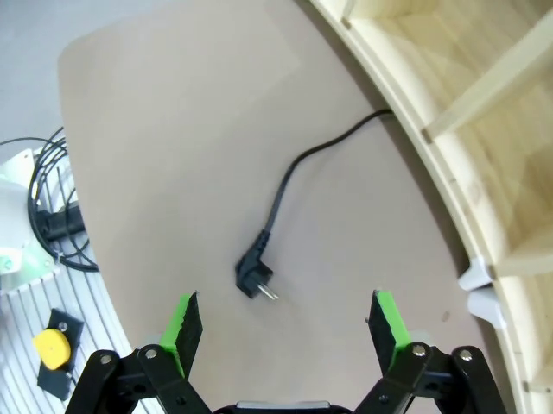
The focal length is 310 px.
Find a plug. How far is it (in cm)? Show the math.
Position in the image: (254, 273)
Endpoints: (235, 268), (266, 265)
Apparent size = √((266 − 235)² + (268 − 265)²) = 31 px
Actual size ≈ 3.1 cm
Distance = focal length × actual size / apparent size = 310 × 3.1 / 31 = 31.0 cm
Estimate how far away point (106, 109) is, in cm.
35.2
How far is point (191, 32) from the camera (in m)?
0.40
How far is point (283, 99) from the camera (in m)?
0.39
